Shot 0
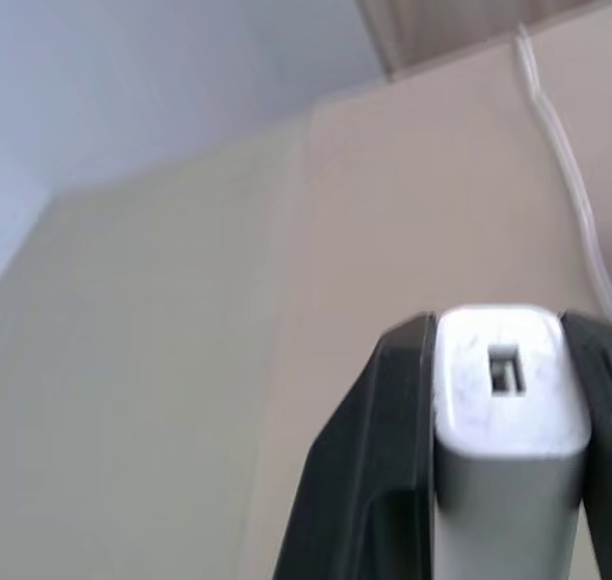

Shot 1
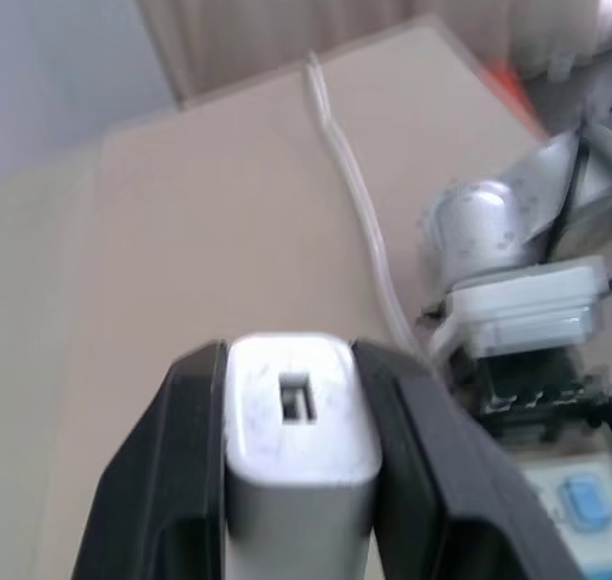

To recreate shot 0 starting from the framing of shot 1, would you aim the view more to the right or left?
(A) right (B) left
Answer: B
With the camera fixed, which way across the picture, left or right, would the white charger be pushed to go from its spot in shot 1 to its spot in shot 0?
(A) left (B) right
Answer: B
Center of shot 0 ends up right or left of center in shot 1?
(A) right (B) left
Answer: B
